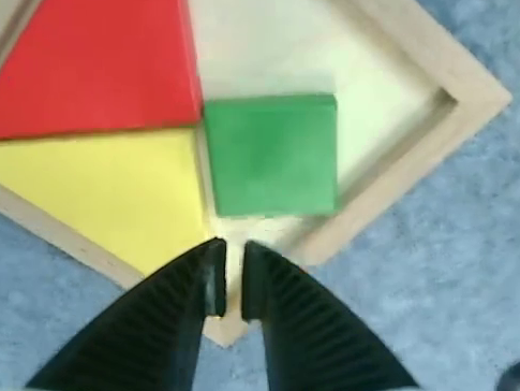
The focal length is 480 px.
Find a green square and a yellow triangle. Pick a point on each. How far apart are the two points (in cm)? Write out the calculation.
Green square: at (271, 155), depth ≈ 13.2 cm
Yellow triangle: at (99, 196), depth ≈ 14.1 cm
Difference across the image ≈ 5.1 cm
Depth difference = 14.1 - 13.2 = 0.9 cm
Distance = sqrt(difference across the image^2 + depth difference^2) = sqrt(5.1^2 + 0.9^2) = 5.2 cm
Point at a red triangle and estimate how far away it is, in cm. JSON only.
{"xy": [99, 55], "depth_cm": 12.2}
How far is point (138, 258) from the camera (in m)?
0.149
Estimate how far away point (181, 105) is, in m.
0.127
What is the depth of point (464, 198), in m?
0.147
